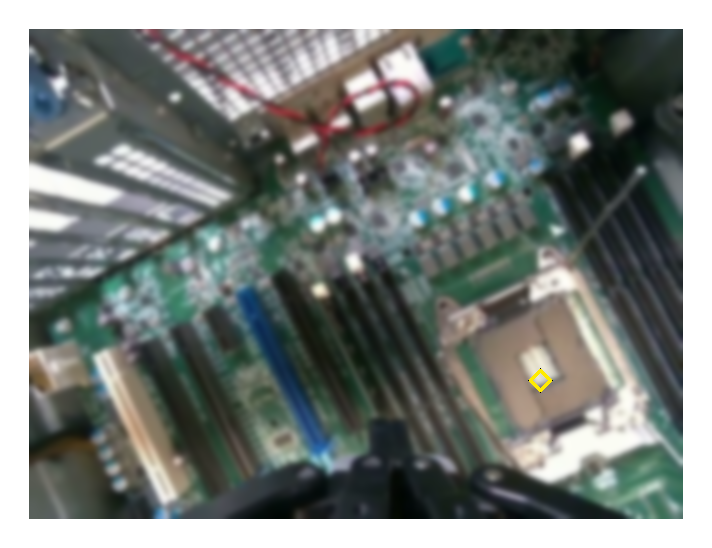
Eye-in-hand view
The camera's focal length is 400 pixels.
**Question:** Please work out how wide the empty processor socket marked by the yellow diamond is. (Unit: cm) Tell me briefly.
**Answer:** Approximately 4.9 cm.

